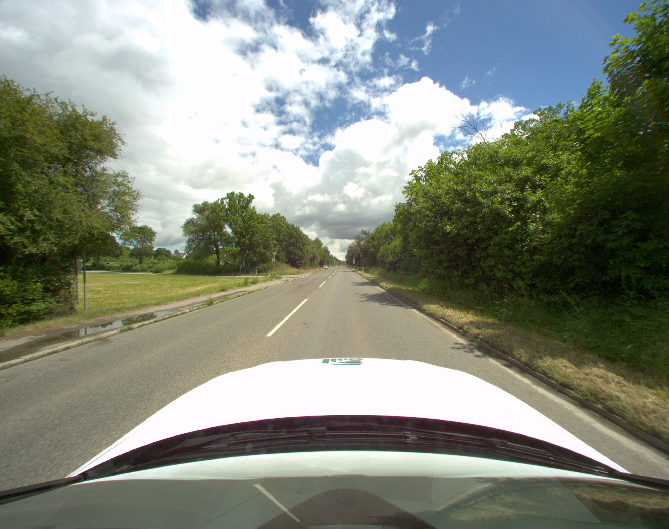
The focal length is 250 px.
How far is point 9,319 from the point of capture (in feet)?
23.6

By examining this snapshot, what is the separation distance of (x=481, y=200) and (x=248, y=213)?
4731 centimetres

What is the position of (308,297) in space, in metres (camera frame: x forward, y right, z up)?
(11.69, -1.43, -1.61)

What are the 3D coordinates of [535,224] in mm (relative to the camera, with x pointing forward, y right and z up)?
(8008, 6277, 1218)

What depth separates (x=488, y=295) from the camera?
25.9 feet

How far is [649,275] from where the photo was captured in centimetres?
548

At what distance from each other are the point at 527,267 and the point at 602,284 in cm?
159

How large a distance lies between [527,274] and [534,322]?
204 cm

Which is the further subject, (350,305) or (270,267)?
(270,267)

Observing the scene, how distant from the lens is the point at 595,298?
21.2ft

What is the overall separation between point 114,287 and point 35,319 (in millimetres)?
23560

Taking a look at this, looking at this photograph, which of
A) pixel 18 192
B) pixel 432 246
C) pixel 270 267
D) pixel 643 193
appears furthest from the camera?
pixel 270 267

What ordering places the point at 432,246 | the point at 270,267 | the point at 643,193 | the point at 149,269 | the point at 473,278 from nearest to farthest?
the point at 643,193 → the point at 473,278 → the point at 432,246 → the point at 270,267 → the point at 149,269

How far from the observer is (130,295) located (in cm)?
1832

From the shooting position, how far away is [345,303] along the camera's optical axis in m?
9.70

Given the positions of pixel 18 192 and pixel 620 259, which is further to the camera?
pixel 18 192

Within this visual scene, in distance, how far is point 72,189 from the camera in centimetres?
816

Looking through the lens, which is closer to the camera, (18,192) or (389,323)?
(389,323)

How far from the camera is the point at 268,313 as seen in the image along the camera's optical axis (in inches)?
324

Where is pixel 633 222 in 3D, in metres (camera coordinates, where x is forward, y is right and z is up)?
(5.28, 6.21, 0.85)

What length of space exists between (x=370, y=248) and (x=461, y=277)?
41.5 metres

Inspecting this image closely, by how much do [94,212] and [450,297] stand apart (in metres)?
13.7

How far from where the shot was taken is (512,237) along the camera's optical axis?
25.6 feet
